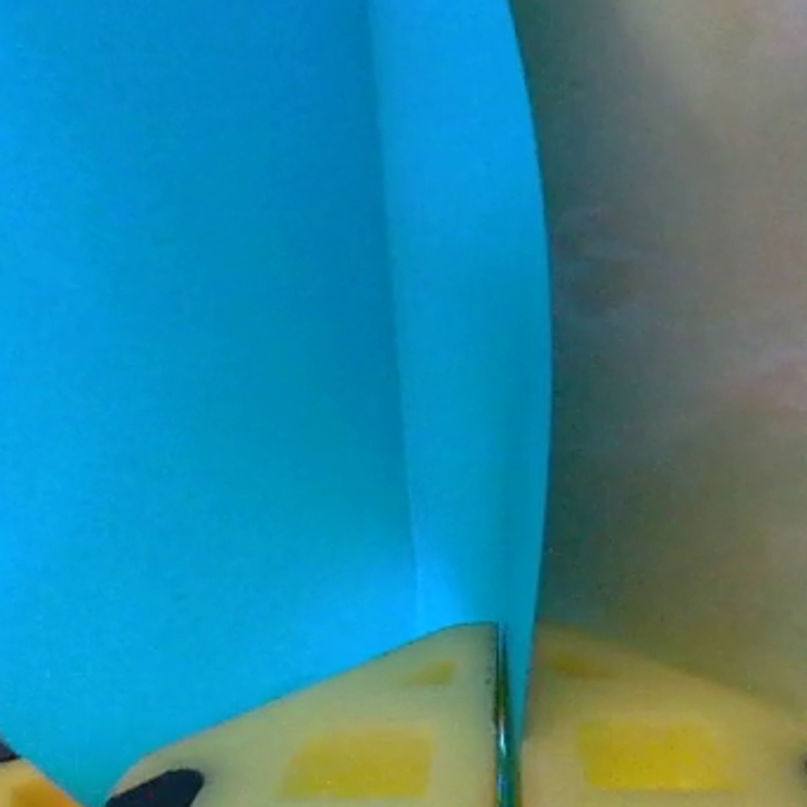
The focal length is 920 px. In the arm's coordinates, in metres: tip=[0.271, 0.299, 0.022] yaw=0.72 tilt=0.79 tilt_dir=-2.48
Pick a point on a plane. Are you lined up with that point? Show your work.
Plane: pixel (81, 278)
Spot straight below the gripper: (560, 616)
Error right in the image ≈ -0.032 m
Error up in the image ≈ 0.040 m
Image right, in the arm's axes = (cos(yaw), sin(yaw)) = (cos(0.72), sin(0.72)) = (0.752, 0.659)
Image up, in the arm's axes = (-sin(yaw), cos(yaw)) = (-0.659, 0.752)
Move = error right × image right + error up × image up = -0.032 × (0.752, 0.659) + 0.040 × (-0.659, 0.752) = (-0.050, 0.009) m
New position = tip + move = (0.271, 0.299) + (-0.050, 0.009) = (0.221, 0.308) m
Length of the move = √((-0.050)² + 0.009²) = 0.051 m
Lined up (within 0.02 m)? 0.051 ≥ 0.02, so no
